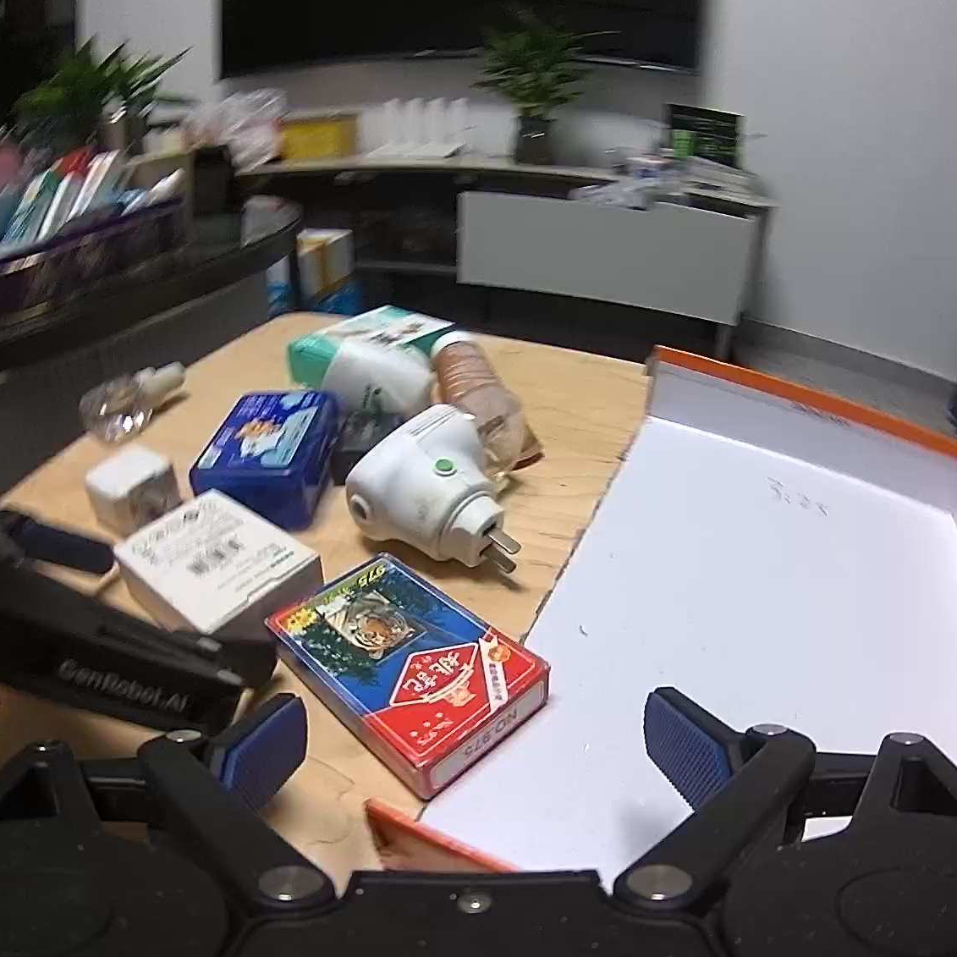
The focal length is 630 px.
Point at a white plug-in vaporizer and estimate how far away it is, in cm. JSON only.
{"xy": [420, 487], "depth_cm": 25.0}
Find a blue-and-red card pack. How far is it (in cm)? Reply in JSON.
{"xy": [420, 679], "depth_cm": 19.8}
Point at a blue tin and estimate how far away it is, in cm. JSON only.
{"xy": [266, 457], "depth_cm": 28.1}
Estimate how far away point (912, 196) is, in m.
1.150
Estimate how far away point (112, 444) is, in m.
0.357
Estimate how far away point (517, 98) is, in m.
1.192
